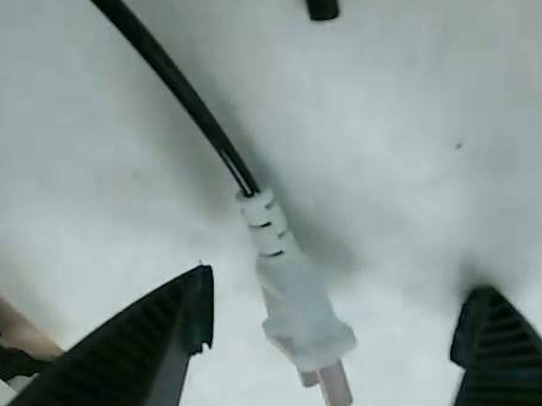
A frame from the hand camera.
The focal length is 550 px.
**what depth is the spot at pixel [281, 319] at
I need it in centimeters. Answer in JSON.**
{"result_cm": 12.7}

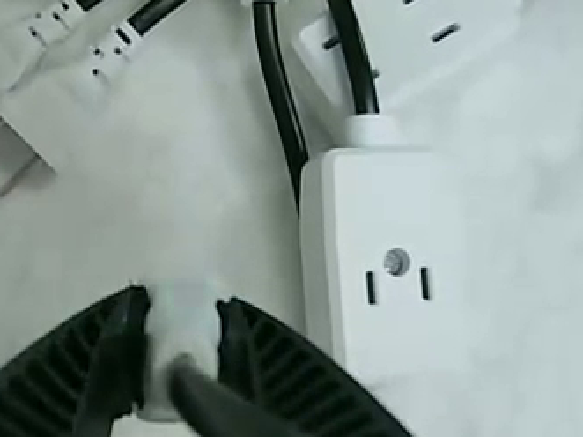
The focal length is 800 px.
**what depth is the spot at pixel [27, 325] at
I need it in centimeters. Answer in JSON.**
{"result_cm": 19.5}

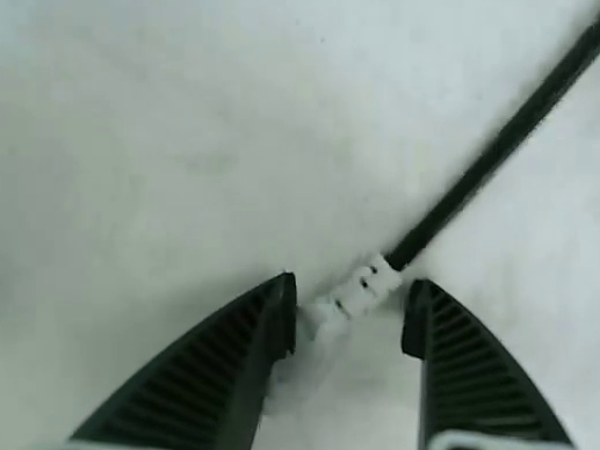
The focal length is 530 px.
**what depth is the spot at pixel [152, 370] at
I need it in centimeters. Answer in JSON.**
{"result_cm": 10.0}

